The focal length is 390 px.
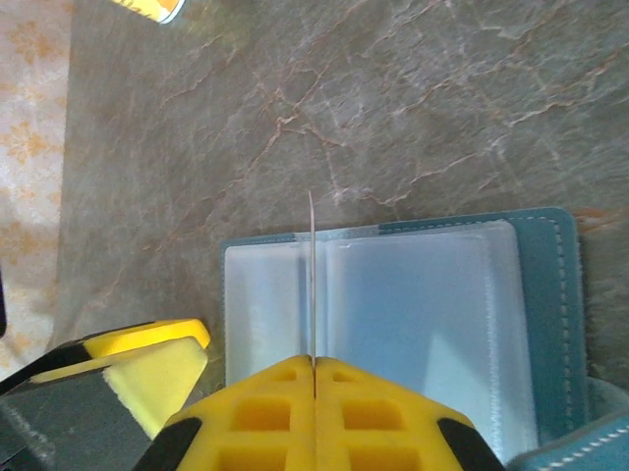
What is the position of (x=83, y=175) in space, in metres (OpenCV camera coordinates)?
(-0.260, -0.063, 0.421)

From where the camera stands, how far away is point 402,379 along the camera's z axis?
0.118 meters

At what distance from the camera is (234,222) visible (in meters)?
0.205

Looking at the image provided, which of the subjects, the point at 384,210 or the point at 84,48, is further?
the point at 84,48

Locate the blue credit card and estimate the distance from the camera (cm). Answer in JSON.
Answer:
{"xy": [313, 279], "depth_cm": 14.1}

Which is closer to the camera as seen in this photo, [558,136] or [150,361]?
[558,136]

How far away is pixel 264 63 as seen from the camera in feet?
0.632

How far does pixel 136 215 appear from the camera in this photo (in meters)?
0.304

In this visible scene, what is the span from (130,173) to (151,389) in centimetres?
22.4

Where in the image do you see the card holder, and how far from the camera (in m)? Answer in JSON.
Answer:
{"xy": [414, 294], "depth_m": 0.117}

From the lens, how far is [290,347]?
153 mm

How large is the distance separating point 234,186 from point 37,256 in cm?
49.8

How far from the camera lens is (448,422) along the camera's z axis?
6.3 cm

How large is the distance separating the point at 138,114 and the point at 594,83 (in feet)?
1.030

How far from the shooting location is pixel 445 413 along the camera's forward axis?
65 mm

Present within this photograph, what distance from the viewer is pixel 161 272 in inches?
10.49

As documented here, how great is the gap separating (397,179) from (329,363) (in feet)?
0.239

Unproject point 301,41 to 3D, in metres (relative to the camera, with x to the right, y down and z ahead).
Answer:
(-0.008, -0.087, 0.174)

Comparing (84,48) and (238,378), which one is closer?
(238,378)
